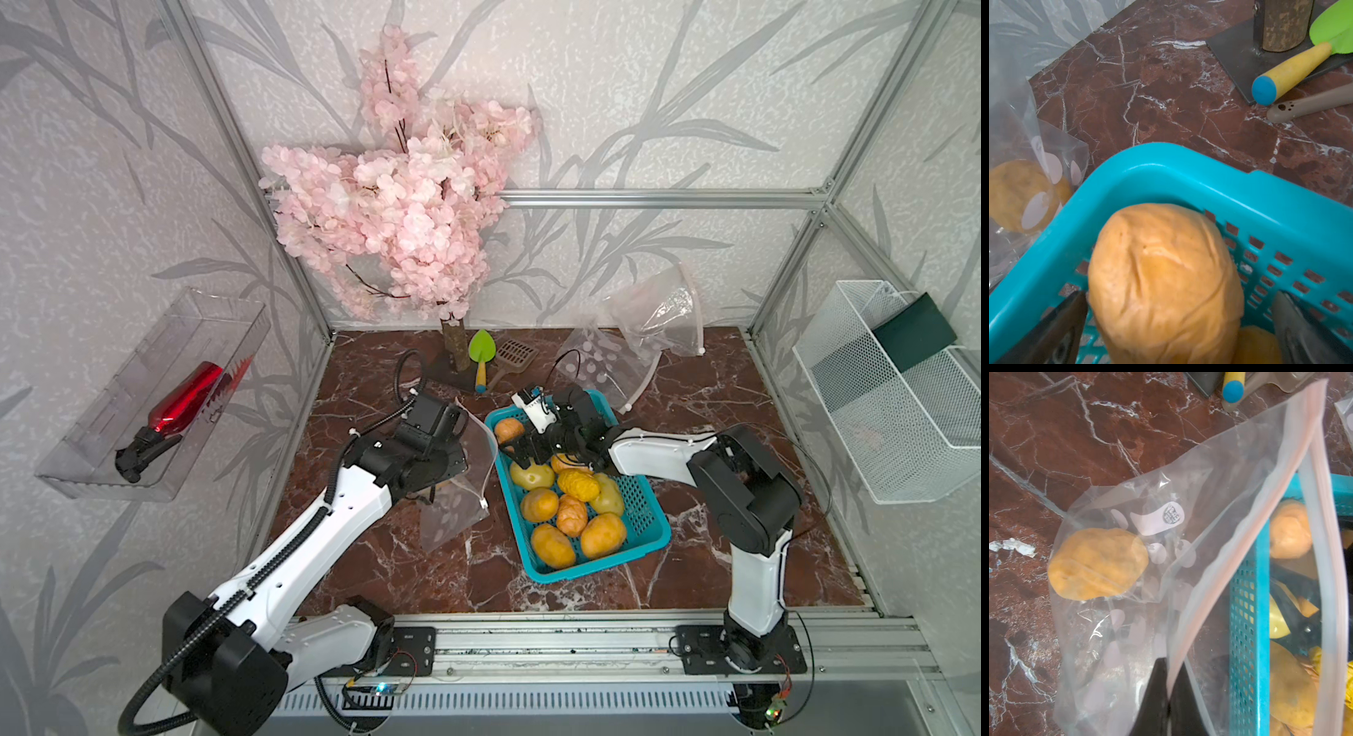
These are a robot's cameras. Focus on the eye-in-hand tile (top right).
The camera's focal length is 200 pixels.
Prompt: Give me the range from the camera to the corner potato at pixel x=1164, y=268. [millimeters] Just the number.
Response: 71

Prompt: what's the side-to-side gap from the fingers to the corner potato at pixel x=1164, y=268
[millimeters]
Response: left by 5

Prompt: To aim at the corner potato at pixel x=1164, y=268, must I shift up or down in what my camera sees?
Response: up

